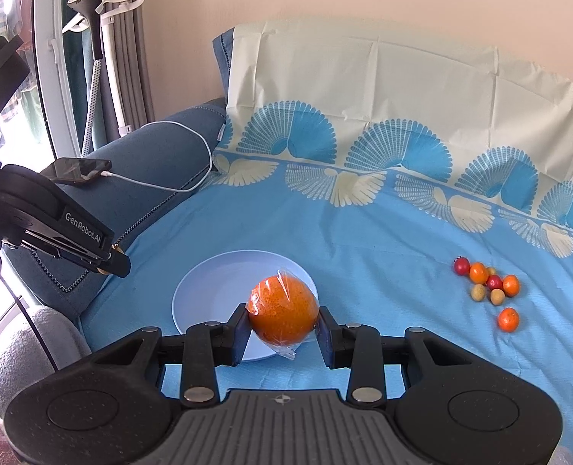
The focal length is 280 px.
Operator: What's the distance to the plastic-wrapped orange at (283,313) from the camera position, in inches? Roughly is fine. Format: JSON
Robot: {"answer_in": 5}
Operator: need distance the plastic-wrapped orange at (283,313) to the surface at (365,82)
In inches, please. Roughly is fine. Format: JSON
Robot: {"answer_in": 26}
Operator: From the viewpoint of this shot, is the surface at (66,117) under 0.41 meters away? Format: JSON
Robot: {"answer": false}
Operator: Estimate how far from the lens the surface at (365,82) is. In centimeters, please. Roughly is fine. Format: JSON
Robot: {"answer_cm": 60}
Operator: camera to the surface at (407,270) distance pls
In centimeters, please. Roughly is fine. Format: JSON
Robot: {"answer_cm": 43}
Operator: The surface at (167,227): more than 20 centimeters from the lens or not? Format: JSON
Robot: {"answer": true}
